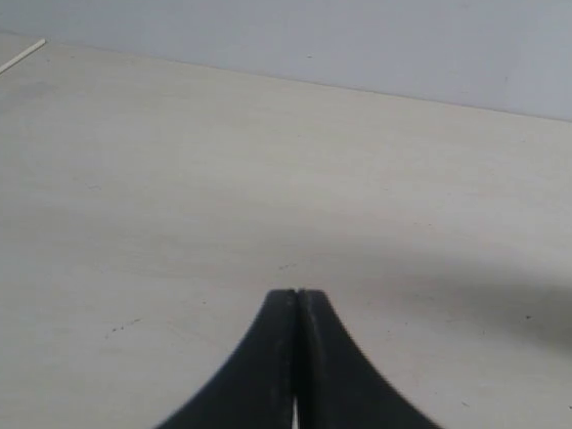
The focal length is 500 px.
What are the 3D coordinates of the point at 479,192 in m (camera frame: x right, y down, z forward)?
(0.195, -0.022, 0.505)

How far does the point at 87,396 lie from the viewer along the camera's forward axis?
0.295m

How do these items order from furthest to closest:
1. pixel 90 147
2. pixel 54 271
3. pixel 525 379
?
pixel 90 147 > pixel 54 271 > pixel 525 379

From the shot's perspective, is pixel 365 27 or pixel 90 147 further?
pixel 365 27

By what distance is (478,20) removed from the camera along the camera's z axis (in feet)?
1.975

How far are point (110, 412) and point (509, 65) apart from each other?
0.592 metres

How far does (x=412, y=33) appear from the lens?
2.043ft

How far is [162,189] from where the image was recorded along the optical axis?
1.495 feet

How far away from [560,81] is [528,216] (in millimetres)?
258

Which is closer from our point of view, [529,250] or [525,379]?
[525,379]

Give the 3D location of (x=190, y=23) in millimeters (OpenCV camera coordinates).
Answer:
(-125, -251, 657)

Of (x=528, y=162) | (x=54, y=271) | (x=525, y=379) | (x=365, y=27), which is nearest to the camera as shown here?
(x=525, y=379)

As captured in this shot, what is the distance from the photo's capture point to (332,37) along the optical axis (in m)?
0.641

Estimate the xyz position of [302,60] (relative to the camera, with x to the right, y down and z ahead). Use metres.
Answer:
(0.022, -0.206, 0.668)

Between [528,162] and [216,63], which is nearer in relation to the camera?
[528,162]

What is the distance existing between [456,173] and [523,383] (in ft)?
0.835

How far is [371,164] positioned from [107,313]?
30.5cm

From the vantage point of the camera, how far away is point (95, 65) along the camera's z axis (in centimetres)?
65.6

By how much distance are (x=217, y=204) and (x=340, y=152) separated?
0.537ft

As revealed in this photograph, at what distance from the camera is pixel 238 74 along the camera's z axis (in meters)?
0.683

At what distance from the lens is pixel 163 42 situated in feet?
2.230

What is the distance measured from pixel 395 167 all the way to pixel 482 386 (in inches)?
10.17

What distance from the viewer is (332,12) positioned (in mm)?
621
